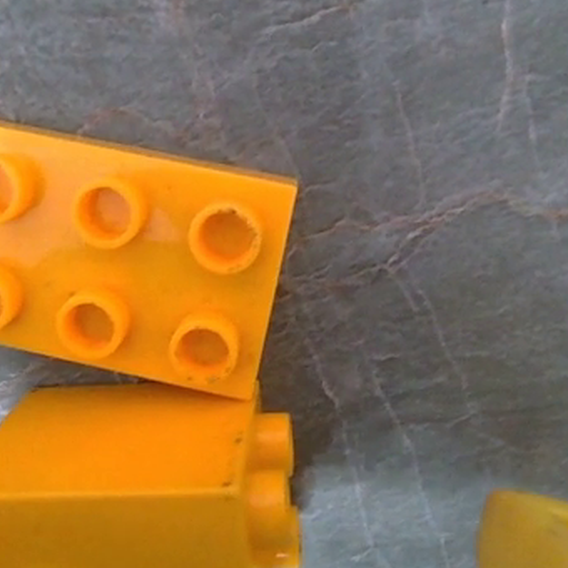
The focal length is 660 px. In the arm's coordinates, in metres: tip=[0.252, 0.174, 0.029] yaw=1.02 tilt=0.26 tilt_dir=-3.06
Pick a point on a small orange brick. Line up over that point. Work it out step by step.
Small orange brick: at (102, 547)
Going straight down, the gripper lands at: (228, 520)
Gap right in the image ≈ -0.012 m
Gap up in the image ≈ 0.008 m, after correcting for the viewing angle (in raw pixels, the point is below the landing spot)
Image right, in the arm's axes = (cos(yaw), sin(yaw)) = (cos(1.02), sin(1.02)) = (0.523, 0.852)
Image up, in the arm's axes = (-sin(yaw), cos(yaw)) = (-0.852, 0.523)
Move = gap right × image right + gap up × image up = -0.012 × (0.523, 0.852) + 0.008 × (-0.852, 0.523) = (-0.013, -0.006) m
New position = tip + move = (0.252, 0.174) + (-0.013, -0.006) = (0.239, 0.168) m
Distance to move = √((-0.013)² + (-0.006)²) = 0.014 m
Lined up already (within 0.02 m)? 0.014 < 0.02, so yes
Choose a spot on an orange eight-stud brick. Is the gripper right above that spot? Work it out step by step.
Orange eight-stud brick: at (71, 266)
Going straight down, the gripper lands at: (228, 520)
Gap right in the image ≈ -0.023 m
Gap up in the image ≈ 0.035 m
Image right, in the arm's axes = (cos(yaw), sin(yaw)) = (cos(1.02), sin(1.02)) = (0.523, 0.852)
Image up, in the arm's axes = (-sin(yaw), cos(yaw)) = (-0.852, 0.523)
Move = gap right × image right + gap up × image up = -0.023 × (0.523, 0.852) + 0.035 × (-0.852, 0.523) = (-0.042, -0.001) m
New position = tip + move = (0.252, 0.174) + (-0.042, -0.001) = (0.210, 0.173) m
Distance to move = √((-0.042)² + (-0.001)²) = 0.042 m
Lined up (within 0.02 m)? 0.042 ≥ 0.02, so no
